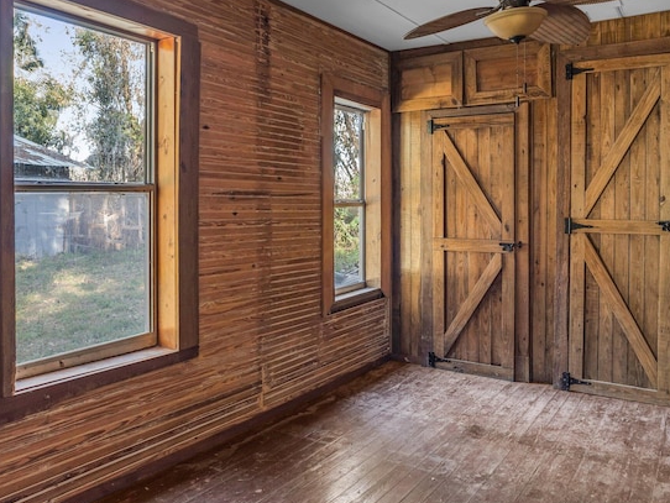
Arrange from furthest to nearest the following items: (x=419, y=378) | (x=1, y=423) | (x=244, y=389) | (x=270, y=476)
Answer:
(x=419, y=378) > (x=244, y=389) > (x=270, y=476) > (x=1, y=423)

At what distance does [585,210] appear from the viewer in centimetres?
441

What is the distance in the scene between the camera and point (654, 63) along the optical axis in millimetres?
4119

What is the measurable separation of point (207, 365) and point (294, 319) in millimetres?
865

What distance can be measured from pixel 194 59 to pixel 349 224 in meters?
2.17

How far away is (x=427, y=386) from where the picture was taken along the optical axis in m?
4.65

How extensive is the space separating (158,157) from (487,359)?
3.20 meters

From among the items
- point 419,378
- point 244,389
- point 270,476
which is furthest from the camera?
point 419,378

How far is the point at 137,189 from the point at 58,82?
642 millimetres

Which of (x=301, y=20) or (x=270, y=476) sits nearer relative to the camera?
(x=270, y=476)

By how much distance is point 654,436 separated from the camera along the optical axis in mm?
3594

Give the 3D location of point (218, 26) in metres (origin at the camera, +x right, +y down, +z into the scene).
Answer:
(-0.68, -1.32, 3.40)

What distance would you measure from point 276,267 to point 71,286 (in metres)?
1.41

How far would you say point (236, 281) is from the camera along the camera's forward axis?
3587mm

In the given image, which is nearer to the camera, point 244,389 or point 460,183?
point 244,389

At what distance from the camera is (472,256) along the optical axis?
16.3ft

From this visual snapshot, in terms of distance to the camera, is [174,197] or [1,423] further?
[174,197]

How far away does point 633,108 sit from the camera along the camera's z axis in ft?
13.8

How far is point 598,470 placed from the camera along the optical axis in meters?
3.12

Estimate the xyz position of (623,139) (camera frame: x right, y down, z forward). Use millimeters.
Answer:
(2116, -825, 4241)

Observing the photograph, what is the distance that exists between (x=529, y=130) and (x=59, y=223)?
11.6 feet

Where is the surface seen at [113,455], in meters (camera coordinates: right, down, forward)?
(-1.09, 1.00, 2.88)

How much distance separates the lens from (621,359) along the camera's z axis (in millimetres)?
4359
